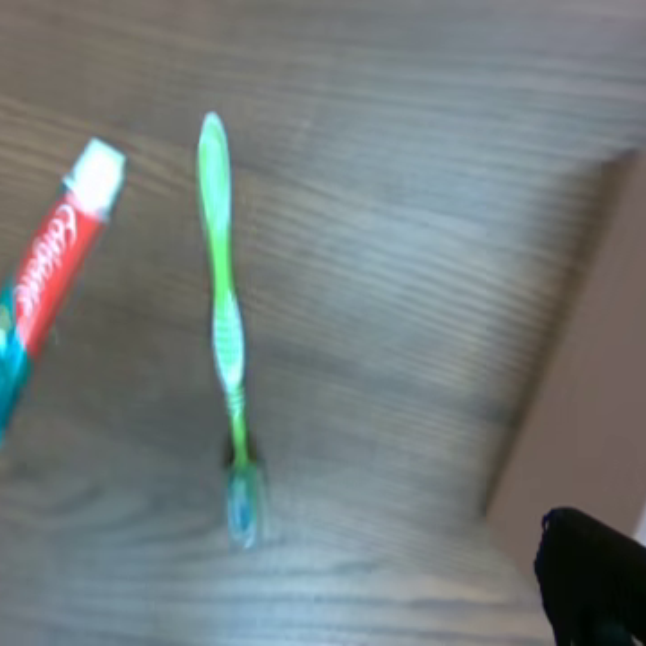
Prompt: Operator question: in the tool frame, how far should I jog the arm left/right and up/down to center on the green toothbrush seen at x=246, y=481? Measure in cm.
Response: It's 0.4 cm left and 10.6 cm down.

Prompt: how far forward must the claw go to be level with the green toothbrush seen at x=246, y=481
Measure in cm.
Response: 13.3 cm ahead.

